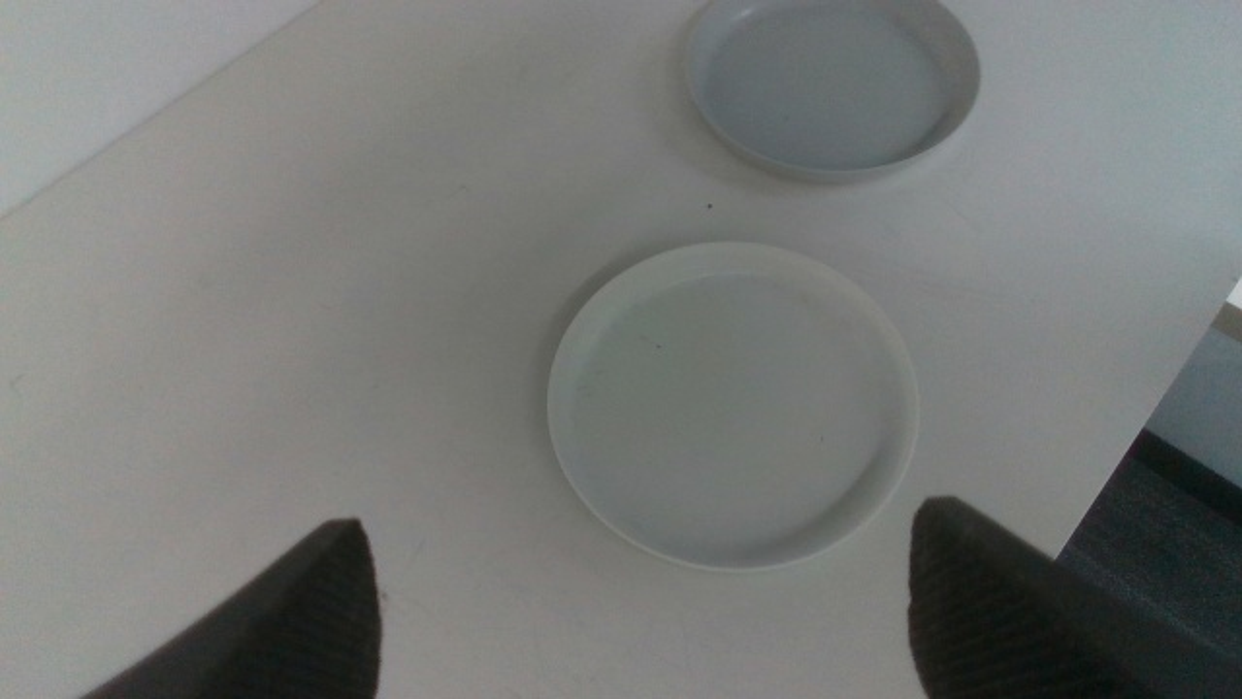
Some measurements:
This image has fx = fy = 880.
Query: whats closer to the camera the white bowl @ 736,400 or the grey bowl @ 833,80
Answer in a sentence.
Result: Measured from the camera, the closer of the white bowl @ 736,400 and the grey bowl @ 833,80 is the white bowl.
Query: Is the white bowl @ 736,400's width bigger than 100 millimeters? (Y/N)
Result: Y
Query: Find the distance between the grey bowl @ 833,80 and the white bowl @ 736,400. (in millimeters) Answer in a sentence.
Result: The direct distance between the grey bowl @ 833,80 and the white bowl @ 736,400 works out to 264 millimeters.
